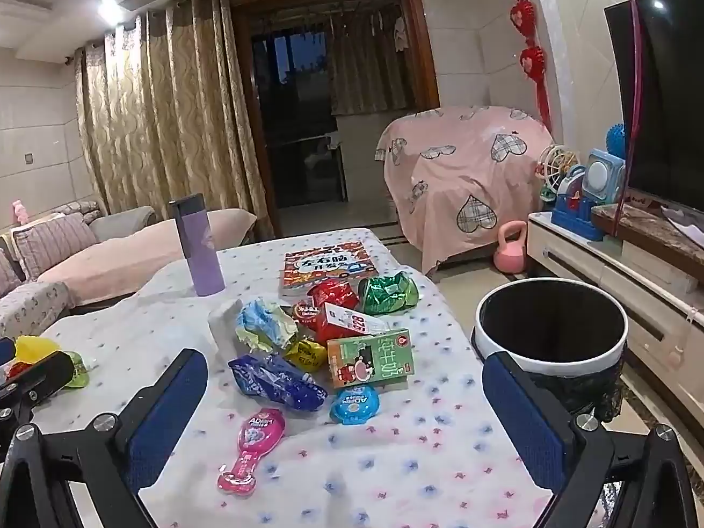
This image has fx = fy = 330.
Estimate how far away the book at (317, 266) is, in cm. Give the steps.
Physical size: about 16.3 cm
Endpoints: (283, 273), (370, 256)
Apparent size = sqrt((370 - 283)^2 + (273 - 256)^2) = 89 px
Depth = focal length * physical size / apparent size = 330 * 16.3 / 89 = 60.4 cm
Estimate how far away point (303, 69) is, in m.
3.332
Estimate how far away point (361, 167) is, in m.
3.689
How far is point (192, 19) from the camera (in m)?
1.861
